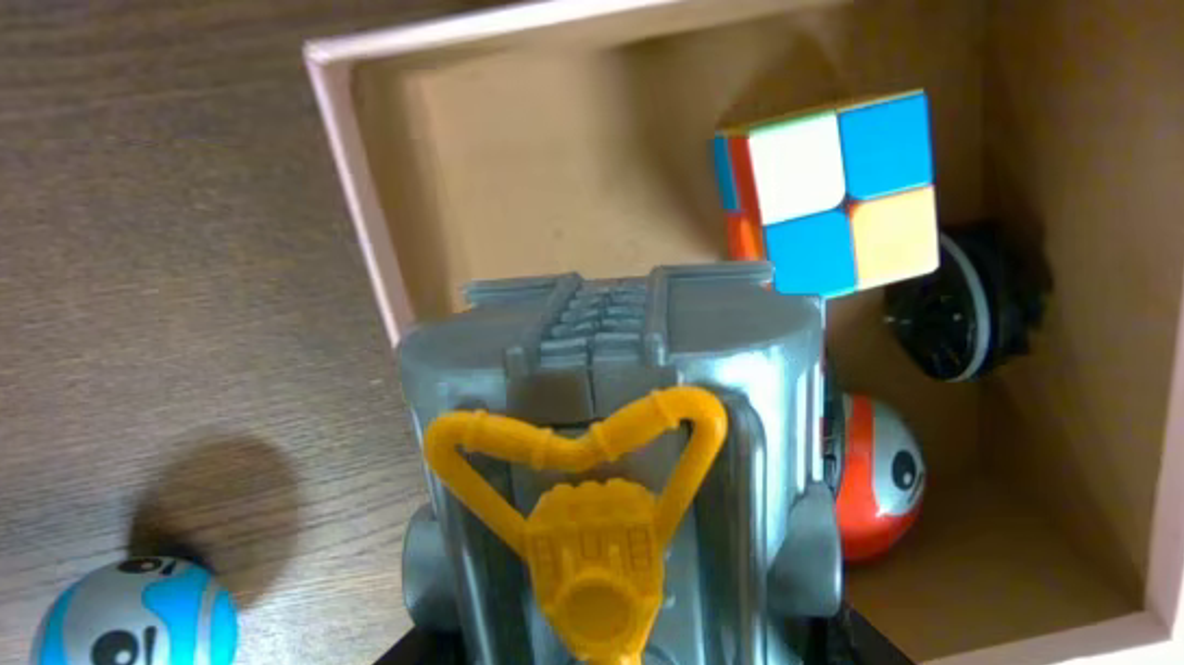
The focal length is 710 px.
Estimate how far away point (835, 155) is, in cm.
19.0
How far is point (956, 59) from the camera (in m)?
0.233
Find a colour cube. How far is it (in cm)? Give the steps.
Position in the image: (826, 170)
Opposite edges: (817, 109), (846, 291)
Apparent size = √((846 - 817)² + (291 - 109)²) = 184 px
Actual size ≈ 5.1 cm
Depth = focal length × actual size / apparent size = 710 × 5.1 / 184 = 19.7 cm
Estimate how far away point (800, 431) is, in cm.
7.6
